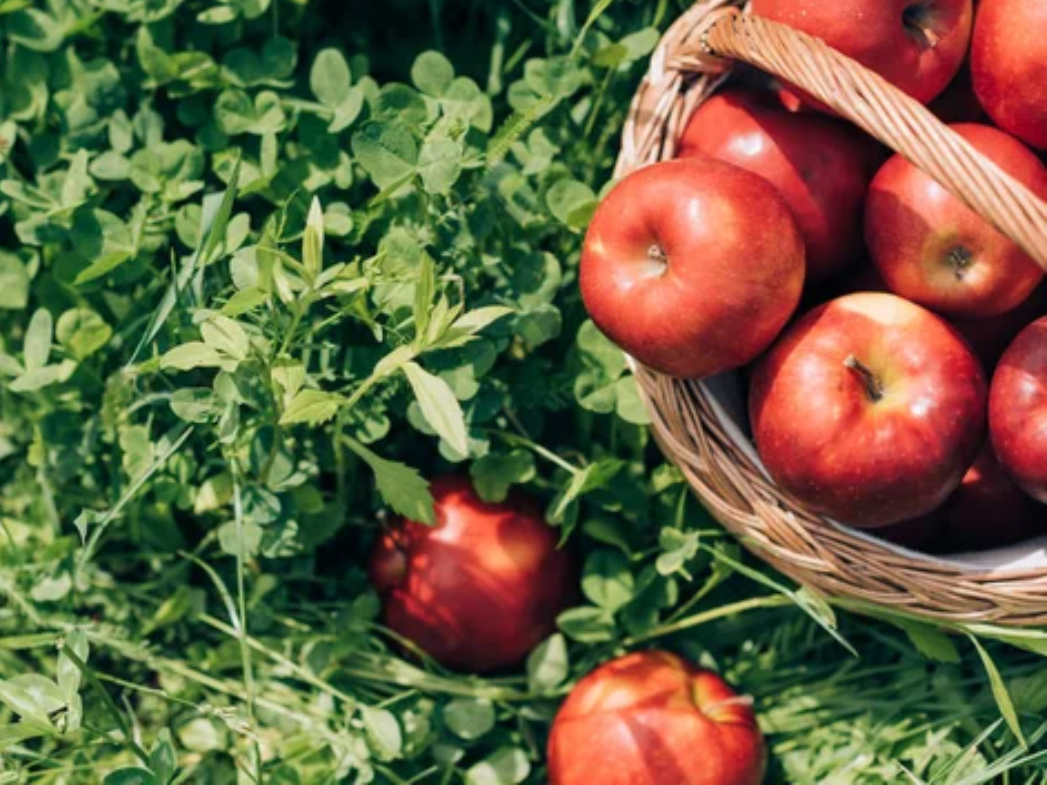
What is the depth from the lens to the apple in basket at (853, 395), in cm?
110.1
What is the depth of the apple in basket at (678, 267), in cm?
109.9
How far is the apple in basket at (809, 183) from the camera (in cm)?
114.0
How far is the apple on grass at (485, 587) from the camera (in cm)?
120.9
